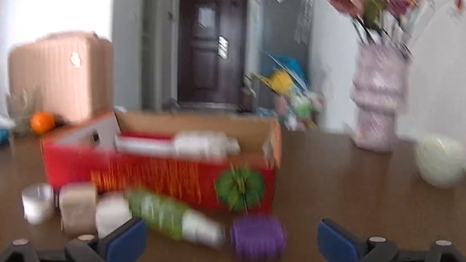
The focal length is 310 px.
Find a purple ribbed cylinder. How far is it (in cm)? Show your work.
Position in the image: (257, 238)
Endpoints: (229, 240), (285, 235)
Size in the image = √((285 − 229)² + (240 − 235)²) = 56 px
Physical size ≈ 5.5 cm
Distance from the camera = focal length × physical size ÷ size in the image = 310 × 5.5 ÷ 56 = 30.4 cm
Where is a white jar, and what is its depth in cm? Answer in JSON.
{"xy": [111, 215], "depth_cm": 28.9}
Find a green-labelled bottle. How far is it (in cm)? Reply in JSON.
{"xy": [171, 216], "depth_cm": 30.2}
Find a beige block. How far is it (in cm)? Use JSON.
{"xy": [78, 212], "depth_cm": 29.5}
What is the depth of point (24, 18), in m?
2.597
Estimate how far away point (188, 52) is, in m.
4.755
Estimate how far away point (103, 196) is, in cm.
37.5
